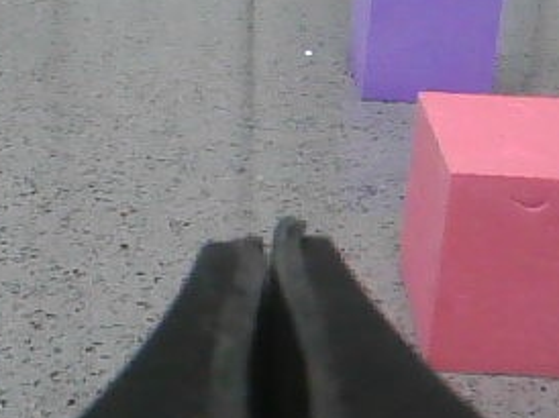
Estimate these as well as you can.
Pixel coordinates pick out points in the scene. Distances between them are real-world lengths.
The straight-line distance between the spot at pixel (274, 117) and the spot at pixel (37, 327) is 18.1 cm.
The 3D distance between the spot at pixel (468, 319) and the spot at pixel (149, 188) comes to 14.3 cm.
When the spot at pixel (274, 117) and the spot at pixel (372, 406) are compared by camera distance, the farther is the spot at pixel (274, 117).
